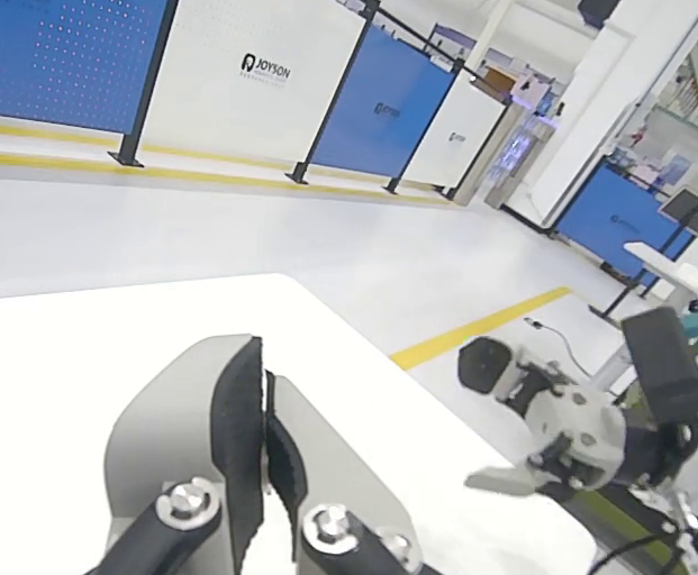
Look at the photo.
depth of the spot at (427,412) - 74.3cm.
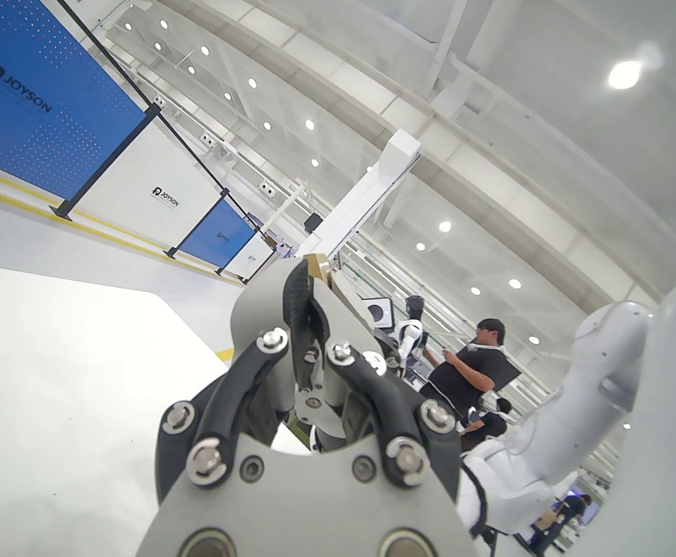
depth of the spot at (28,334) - 27.2cm.
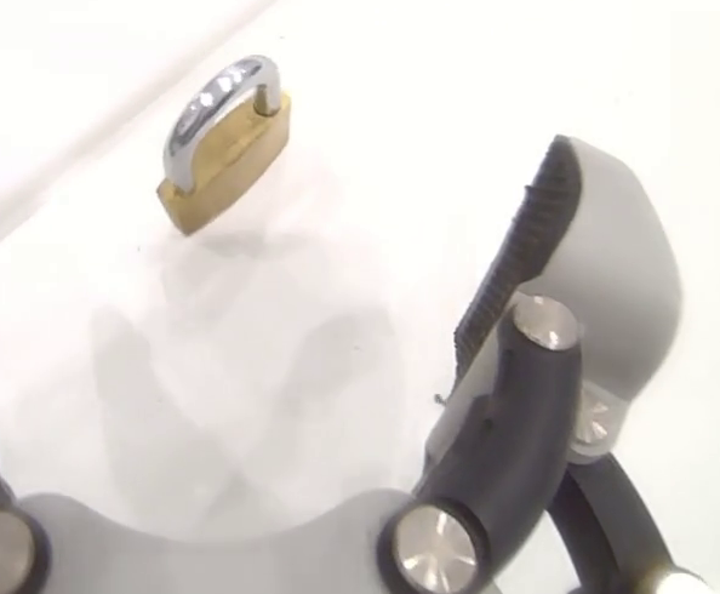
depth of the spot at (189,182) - 13.9cm.
